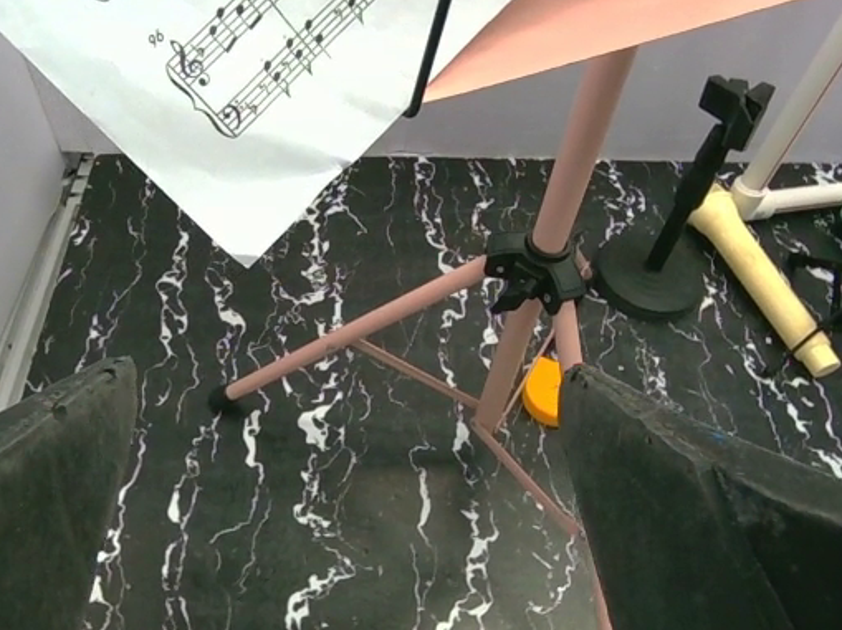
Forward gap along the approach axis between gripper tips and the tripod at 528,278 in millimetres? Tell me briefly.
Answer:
180 millimeters ahead.
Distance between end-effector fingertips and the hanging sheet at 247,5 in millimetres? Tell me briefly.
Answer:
Looks like 89 millimeters.
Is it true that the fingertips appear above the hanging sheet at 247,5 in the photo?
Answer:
No.
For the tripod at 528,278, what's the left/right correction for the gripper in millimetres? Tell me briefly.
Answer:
98 millimeters right to line up with the tripod at 528,278.
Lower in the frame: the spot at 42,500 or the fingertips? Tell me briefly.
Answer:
The spot at 42,500 is lower in the frame.
